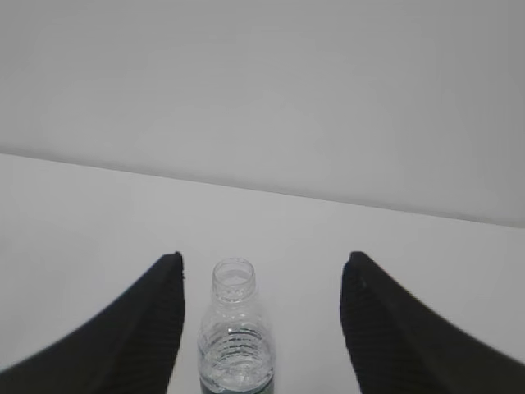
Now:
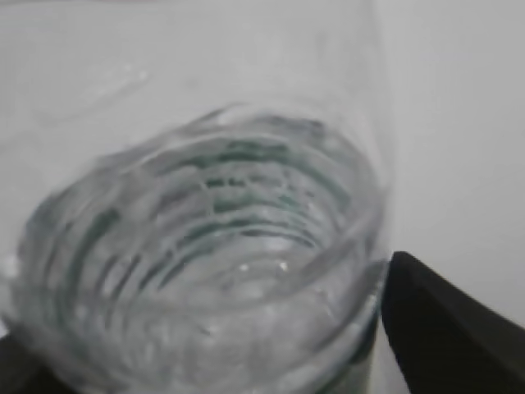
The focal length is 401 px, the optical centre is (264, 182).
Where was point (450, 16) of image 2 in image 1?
[352, 235]
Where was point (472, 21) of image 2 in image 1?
[361, 241]
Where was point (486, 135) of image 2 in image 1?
hidden
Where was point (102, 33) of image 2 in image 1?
[163, 208]
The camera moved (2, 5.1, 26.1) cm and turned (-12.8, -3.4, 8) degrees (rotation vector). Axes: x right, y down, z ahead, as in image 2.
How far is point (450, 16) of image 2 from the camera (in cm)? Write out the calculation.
In image 1: (352, 235)
Lens distortion: small
With the camera's turn undone = (352, 235) rotated by (12.8, 3.4, -8) degrees = (378, 131)
Disparity in y = 131 - 16 = 115 px
Pixels from centre = 131 - 182 = -51 px
Depth = (focal length * move down - pixels from centre * move ahead) / disparity = (401 * 5.1 - (-51) * 26.1) / 115 = (2045.1 - (-1331.1)) / 115 = 3376.2 / 115 = 29.4 cm
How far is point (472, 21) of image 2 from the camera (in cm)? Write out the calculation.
In image 1: (361, 241)
Lens distortion: small
With the camera's turn undone = (361, 241) rotated by (12.8, 3.4, -8) degrees = (387, 135)
Disparity in y = 135 - 21 = 114 px
Pixels from centre = 135 - 182 = -47 px
Depth = (focal length * move down - pixels from centre * move ahead) / disparity = (401 * 5.1 - (-47) * 26.1) / 114 = (2045.1 - (-1226.7)) / 114 = 3271.8 / 114 = 28.7 cm
